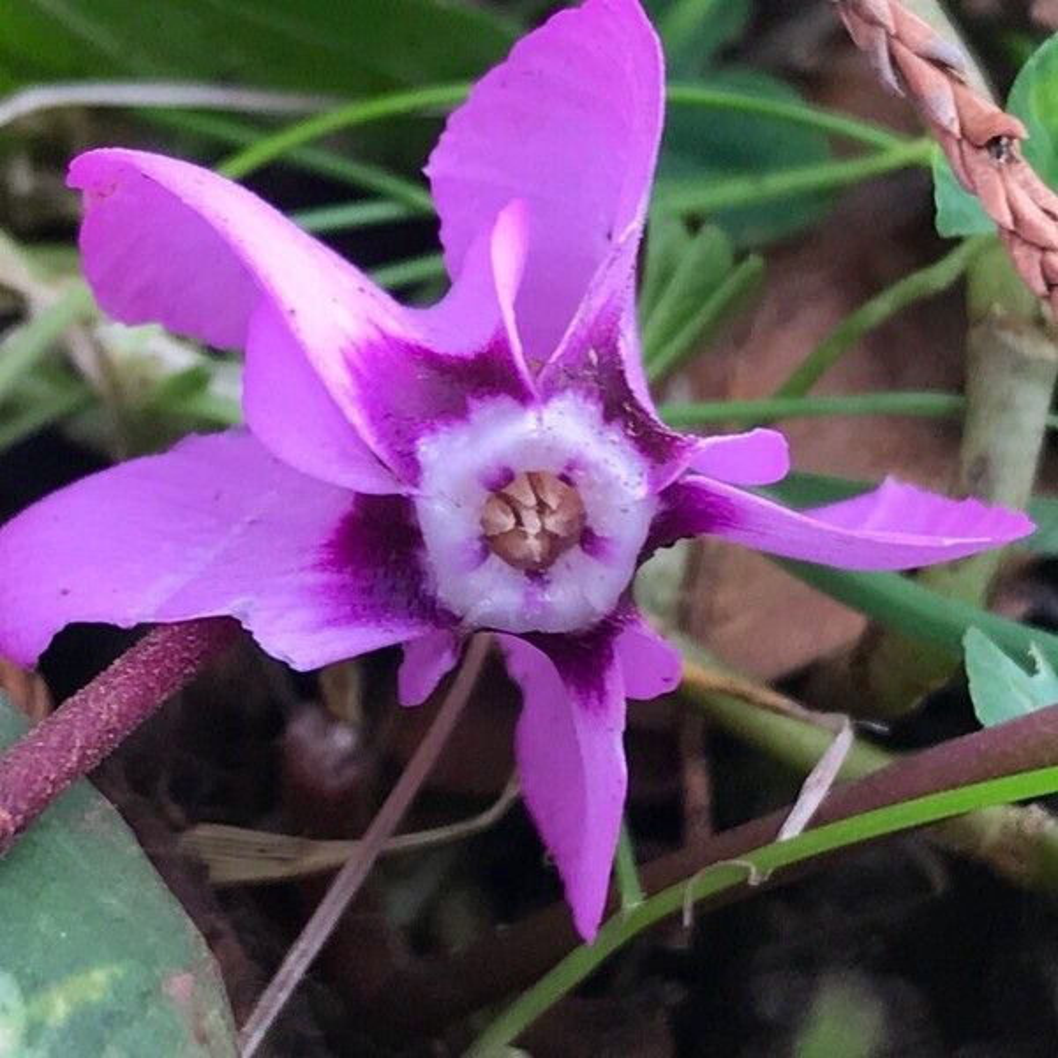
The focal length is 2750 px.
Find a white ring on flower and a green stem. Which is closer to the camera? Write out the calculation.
White ring on flower: pixel (487, 469), depth ≈ 8.2 cm
Green stem: pixel (790, 180), depth ≈ 11.5 cm
Depths: 8.2 < 11.5
Closer: white ring on flower
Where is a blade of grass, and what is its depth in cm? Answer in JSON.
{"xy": [813, 408], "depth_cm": 10.2}
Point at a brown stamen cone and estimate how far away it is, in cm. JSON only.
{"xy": [533, 521], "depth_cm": 8.3}
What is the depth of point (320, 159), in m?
0.119
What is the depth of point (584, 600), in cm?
8.3
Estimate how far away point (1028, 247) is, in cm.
8.2
